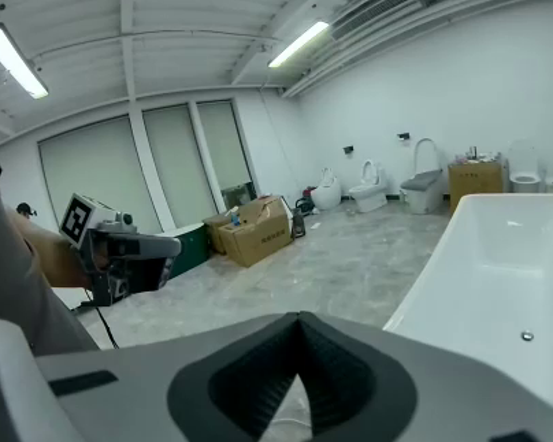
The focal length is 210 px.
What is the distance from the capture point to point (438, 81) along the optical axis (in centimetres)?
196.6

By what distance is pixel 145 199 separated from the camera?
3116 mm

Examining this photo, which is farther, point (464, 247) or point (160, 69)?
point (160, 69)

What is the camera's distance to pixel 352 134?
349.0cm

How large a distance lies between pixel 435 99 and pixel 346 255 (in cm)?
252.2

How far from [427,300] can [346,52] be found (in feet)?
11.329

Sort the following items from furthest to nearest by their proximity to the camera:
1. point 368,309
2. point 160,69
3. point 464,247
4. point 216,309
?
1. point 160,69
2. point 216,309
3. point 368,309
4. point 464,247

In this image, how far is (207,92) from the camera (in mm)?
3348

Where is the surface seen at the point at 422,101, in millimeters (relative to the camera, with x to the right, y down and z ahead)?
(2071, -1716, 2276)

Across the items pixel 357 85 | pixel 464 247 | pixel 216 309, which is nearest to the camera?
pixel 464 247

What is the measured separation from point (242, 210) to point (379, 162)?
2.452 meters

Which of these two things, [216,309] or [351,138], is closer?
[216,309]

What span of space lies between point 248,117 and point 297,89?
3.803ft

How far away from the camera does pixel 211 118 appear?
139.02 inches

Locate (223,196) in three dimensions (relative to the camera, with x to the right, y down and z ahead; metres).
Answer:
(-0.983, -0.453, 3.795)

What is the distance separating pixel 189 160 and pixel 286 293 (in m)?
2.873

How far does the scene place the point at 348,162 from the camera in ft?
12.510

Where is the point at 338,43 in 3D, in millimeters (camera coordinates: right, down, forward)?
(889, -2699, 2421)

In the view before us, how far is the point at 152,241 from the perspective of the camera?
0.247m

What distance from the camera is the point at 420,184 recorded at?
7.114ft

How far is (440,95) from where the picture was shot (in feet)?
6.670

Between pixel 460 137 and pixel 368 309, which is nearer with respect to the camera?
pixel 368 309

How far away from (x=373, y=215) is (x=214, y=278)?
2.345 metres
